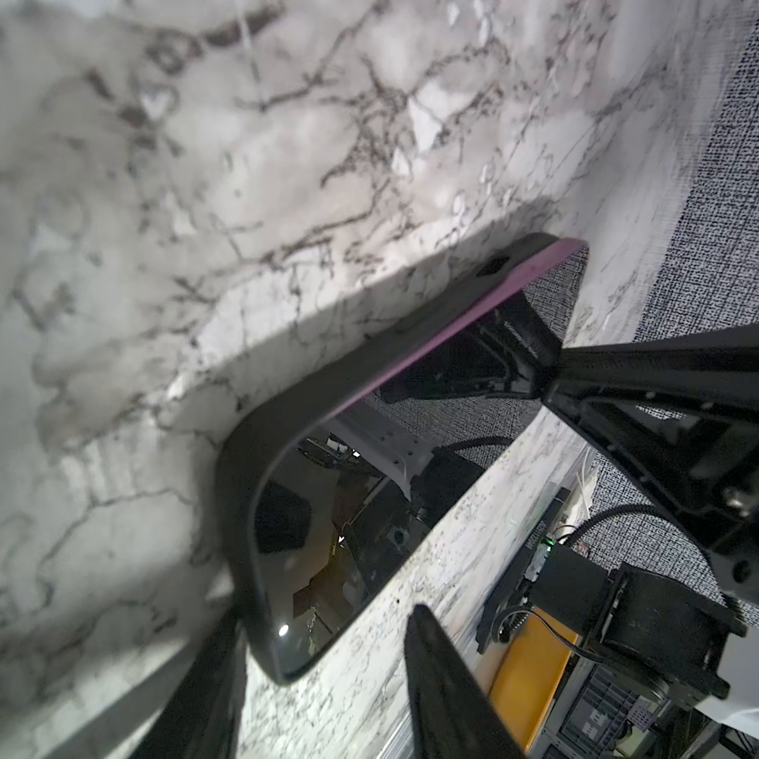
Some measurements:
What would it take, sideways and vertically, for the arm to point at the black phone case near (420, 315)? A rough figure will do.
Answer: right by 26 millimetres, up by 56 millimetres
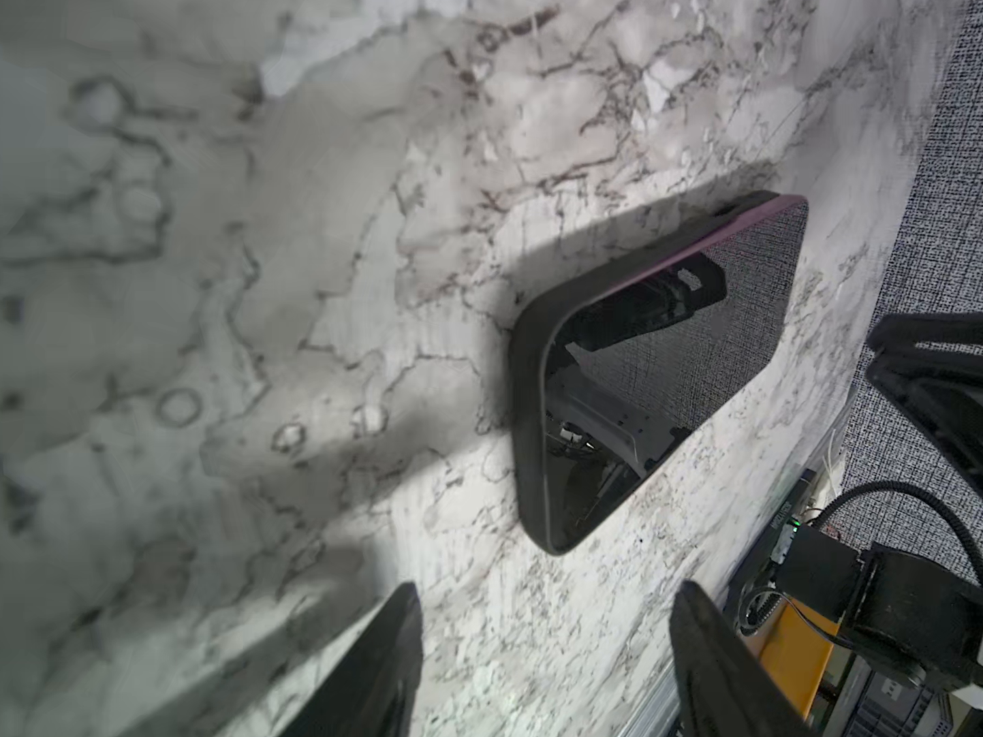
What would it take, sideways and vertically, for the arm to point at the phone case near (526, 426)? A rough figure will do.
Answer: left by 3 millimetres, up by 23 millimetres
